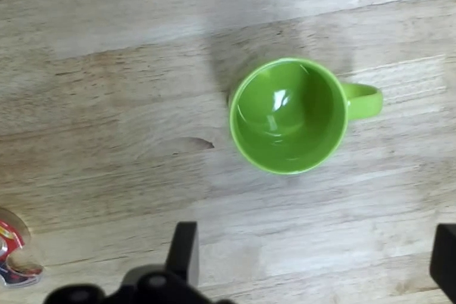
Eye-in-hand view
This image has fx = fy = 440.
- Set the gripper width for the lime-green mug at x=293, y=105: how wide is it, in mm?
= 86
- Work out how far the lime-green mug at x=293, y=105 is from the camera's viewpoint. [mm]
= 397
